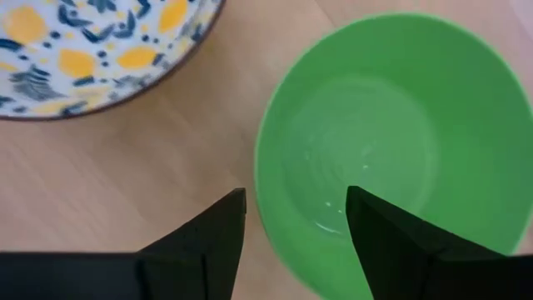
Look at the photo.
Lining up with the green bowl at (396, 119) — what's the left/right and up/down move for the gripper?
Options: 7 centimeters left / 2 centimeters up | 7 centimeters right / 2 centimeters up
7 centimeters right / 2 centimeters up
Depth to the floral bowl at (89, 49), please.
Options: 8 centimeters | 13 centimeters | 5 centimeters
13 centimeters
How far does the green bowl at (396, 119) lie from the point of view of this shot?
Options: 29 centimeters | 16 centimeters
16 centimeters
